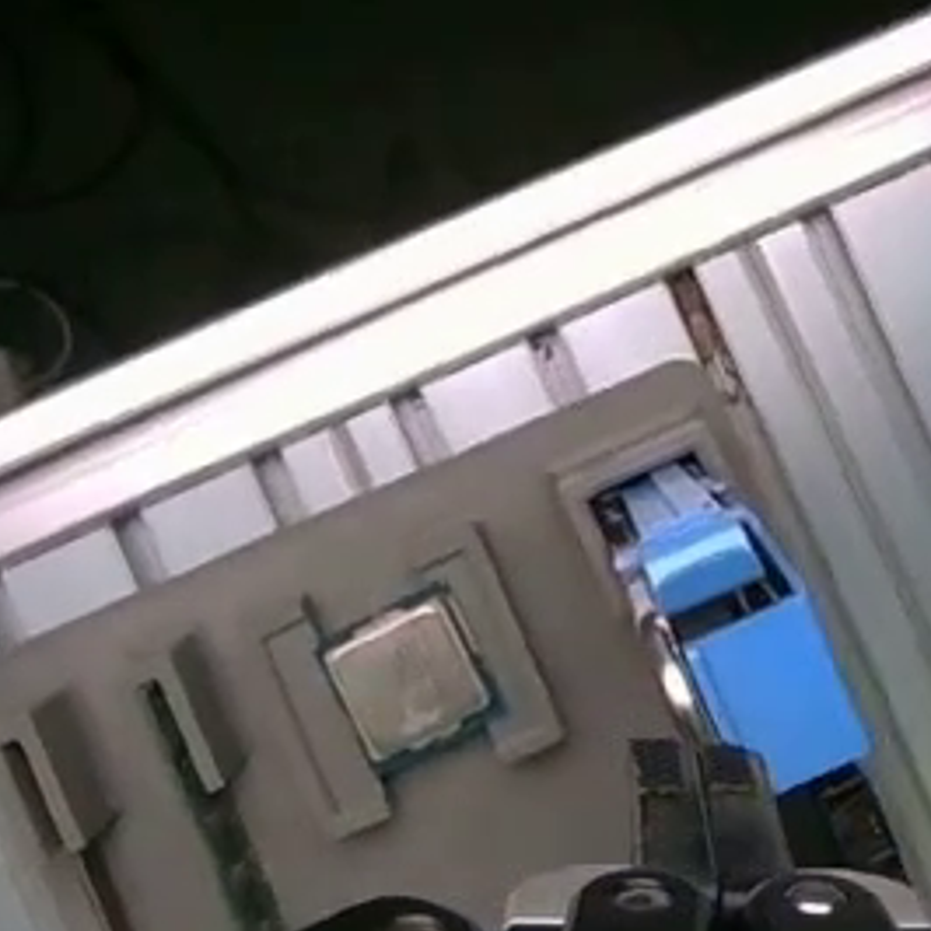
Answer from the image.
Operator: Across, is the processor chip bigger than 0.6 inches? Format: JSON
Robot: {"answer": true}
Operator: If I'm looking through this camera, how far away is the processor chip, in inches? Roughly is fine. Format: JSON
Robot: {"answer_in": 13}
